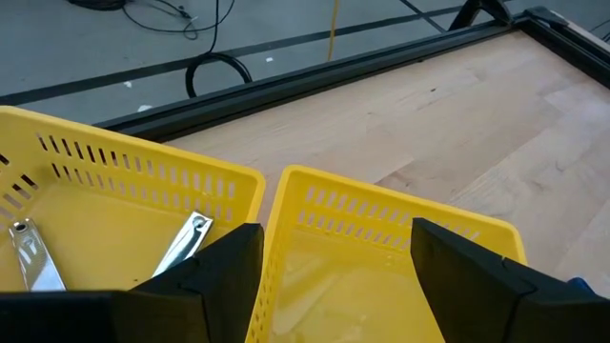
Relative to the gripper, how far over to the left or right is the yellow tray at x=109, y=189? Give it in cm.
Left by 13.9 centimeters

How much does the wrist need to advance for the fingertips to be even with the yellow tray at x=109, y=189? Give it in cm.
8.6 centimeters

